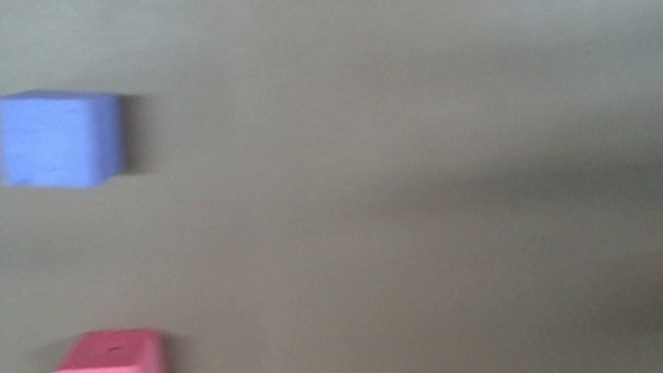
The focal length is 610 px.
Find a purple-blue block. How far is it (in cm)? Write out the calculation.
Pixel: (57, 137)
Endpoints: (58, 92), (58, 186)
Apparent size = 186 - 92 = 94 px
Actual size: about 6.2 cm
Depth = focal length * actual size / apparent size = 610 * 6.2 / 94 = 40.2 cm
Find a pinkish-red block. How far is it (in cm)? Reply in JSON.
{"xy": [112, 369], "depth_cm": 44.8}
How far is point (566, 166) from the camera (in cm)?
47.7
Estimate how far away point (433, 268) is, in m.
0.498
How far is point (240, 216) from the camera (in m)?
0.480
